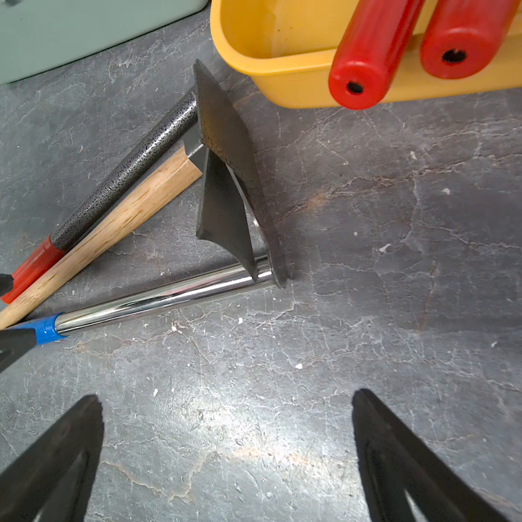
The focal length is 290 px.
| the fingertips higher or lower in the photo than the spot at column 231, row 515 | higher |
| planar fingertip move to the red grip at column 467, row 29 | 3.4 inches to the right, 4.2 inches up |
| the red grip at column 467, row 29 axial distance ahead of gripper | 2.5 inches |
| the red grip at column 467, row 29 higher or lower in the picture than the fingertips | higher |
